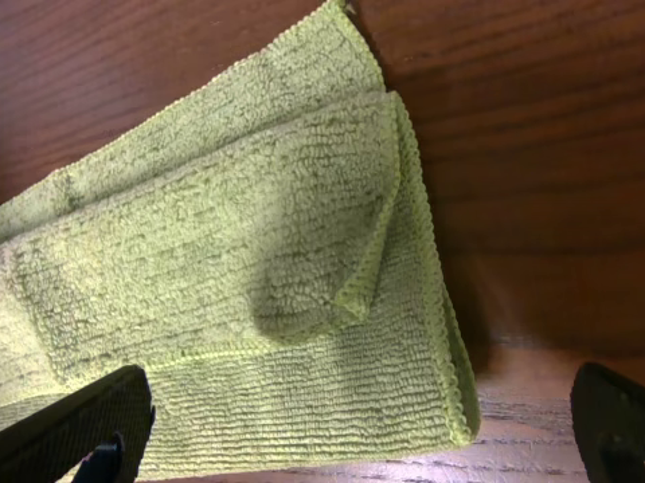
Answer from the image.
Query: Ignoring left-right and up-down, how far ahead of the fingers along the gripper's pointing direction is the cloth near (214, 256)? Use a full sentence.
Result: The approach-axis offset between the TCP and the cloth near (214, 256) is 1.8 inches.
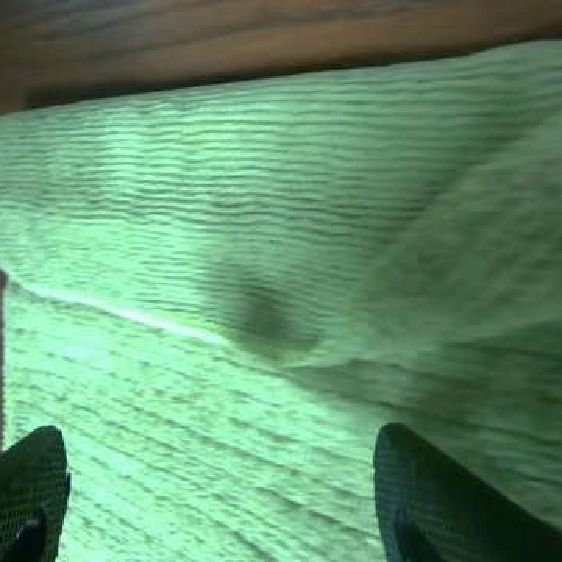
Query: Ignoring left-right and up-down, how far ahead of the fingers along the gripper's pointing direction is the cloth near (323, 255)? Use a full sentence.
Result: The approach-axis offset between the TCP and the cloth near (323, 255) is 1.1 inches.
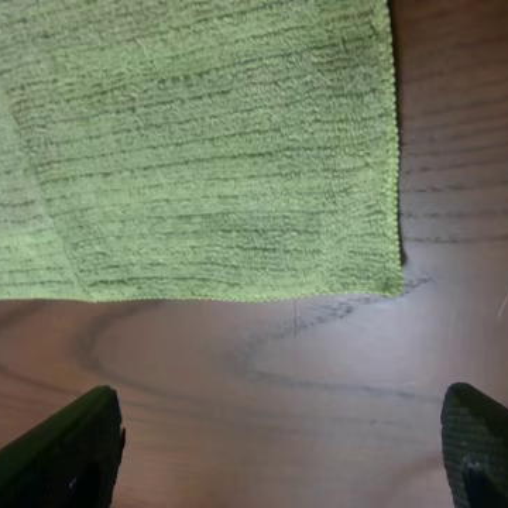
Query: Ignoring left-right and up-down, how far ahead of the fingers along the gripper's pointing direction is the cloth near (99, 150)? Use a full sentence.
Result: The approach-axis offset between the TCP and the cloth near (99, 150) is 4.5 inches.
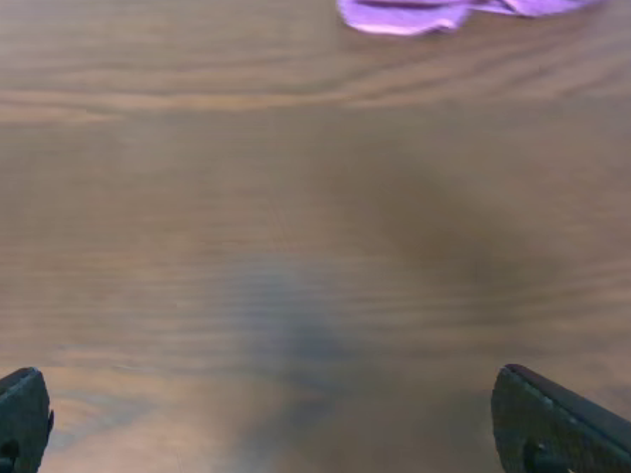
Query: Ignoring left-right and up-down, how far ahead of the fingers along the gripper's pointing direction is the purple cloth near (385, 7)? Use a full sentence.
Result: The approach-axis offset between the TCP and the purple cloth near (385, 7) is 11.5 inches.
